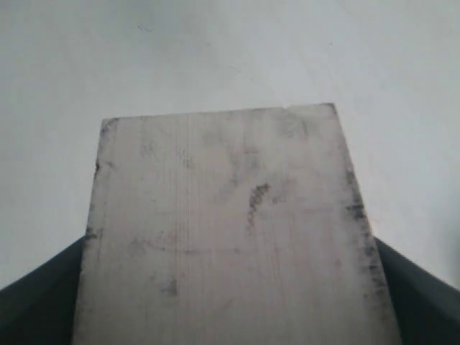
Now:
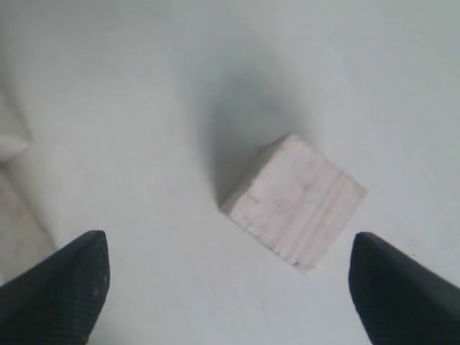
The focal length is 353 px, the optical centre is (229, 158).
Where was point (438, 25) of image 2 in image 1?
out of view
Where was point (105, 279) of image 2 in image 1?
on the gripper
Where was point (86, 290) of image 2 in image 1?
on the gripper
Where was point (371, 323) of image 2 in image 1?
on the gripper
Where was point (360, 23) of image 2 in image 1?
out of view
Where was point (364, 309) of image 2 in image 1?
on the gripper
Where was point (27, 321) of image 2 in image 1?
on the gripper
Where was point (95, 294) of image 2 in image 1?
on the gripper
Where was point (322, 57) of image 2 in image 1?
out of view
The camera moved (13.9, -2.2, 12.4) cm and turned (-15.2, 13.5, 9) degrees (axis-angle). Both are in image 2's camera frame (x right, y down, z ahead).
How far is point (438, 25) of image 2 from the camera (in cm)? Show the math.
Match in image 1: out of view, so can't triangulate
Depth by eye ≈ 22.0 cm
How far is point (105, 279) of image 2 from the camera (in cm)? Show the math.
Match in image 1: it moves with the camera, so can't triangulate
Depth by eye ≈ 9.9 cm
